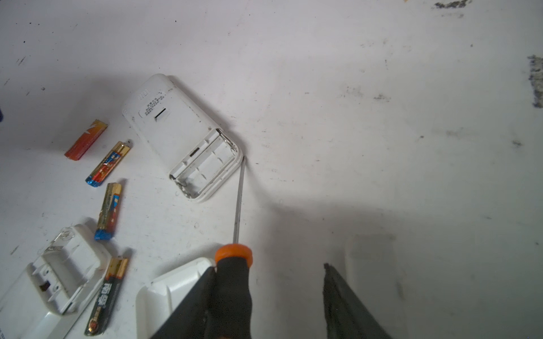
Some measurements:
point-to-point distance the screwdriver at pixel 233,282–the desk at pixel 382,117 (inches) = 5.7
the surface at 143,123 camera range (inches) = 6.6
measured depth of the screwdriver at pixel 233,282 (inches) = 2.9
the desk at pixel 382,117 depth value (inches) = 5.7
